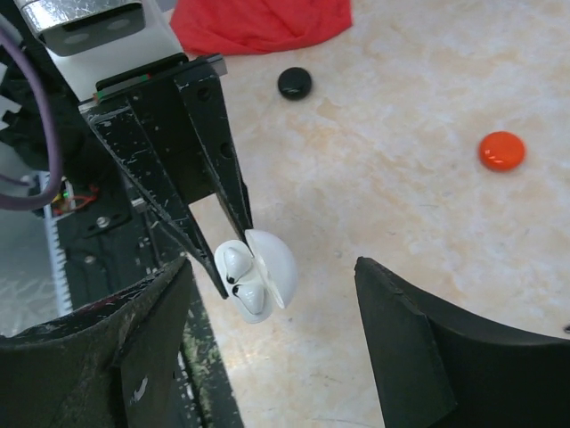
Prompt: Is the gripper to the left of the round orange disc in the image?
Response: Yes

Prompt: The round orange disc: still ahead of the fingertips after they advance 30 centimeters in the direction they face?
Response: No

